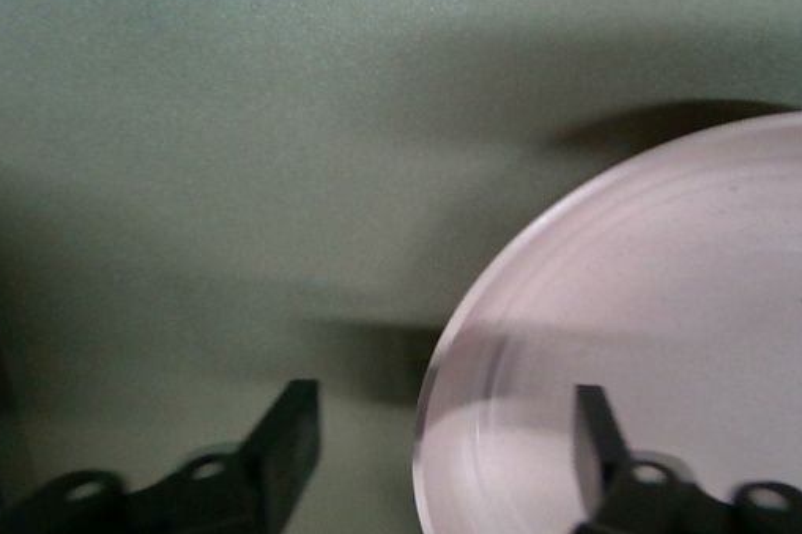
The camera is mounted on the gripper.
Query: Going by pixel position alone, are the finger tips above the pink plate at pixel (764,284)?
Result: No.
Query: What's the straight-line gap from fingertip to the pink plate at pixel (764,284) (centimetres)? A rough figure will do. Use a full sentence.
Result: Measured from the fingertips, the pink plate at pixel (764,284) is 9 cm away.
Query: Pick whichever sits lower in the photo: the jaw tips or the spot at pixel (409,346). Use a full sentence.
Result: In the photo, the jaw tips appear lower than the spot at pixel (409,346).
